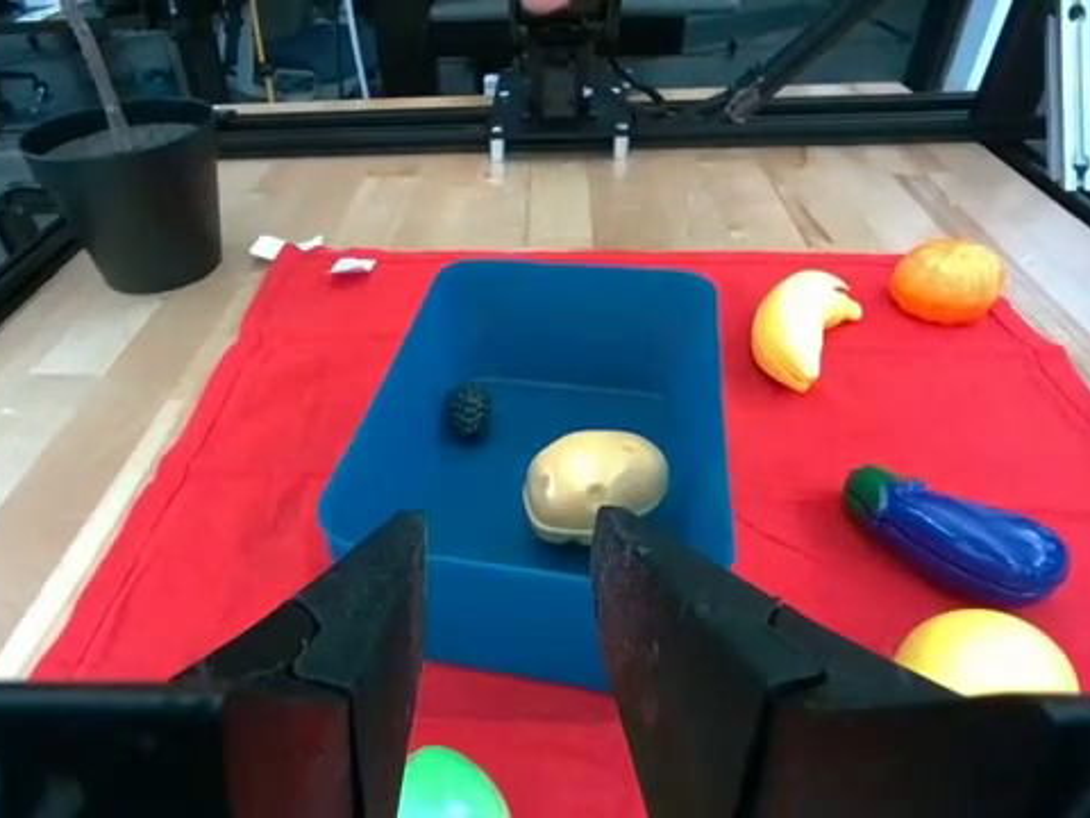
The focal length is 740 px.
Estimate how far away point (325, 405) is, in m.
0.379
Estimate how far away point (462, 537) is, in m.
0.303
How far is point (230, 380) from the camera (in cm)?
40.1
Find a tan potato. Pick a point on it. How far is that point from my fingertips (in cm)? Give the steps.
Where the fingertips would meet: pixel (515, 546), depth ≈ 11.0 cm
Tan potato: pixel (598, 482), depth ≈ 27.8 cm
Forward = object depth - fingertip depth = 27.8 - 11.0 = 16.8 cm
Right of the fingertips ≈ 4.7 cm
Down from the fingertips ≈ 0.6 cm
Straight-line distance = sqrt(forward^2 + right^2 + down^2) = sqrt(16.8^2 + 4.7^2 + 0.6^2) = 17.5 cm
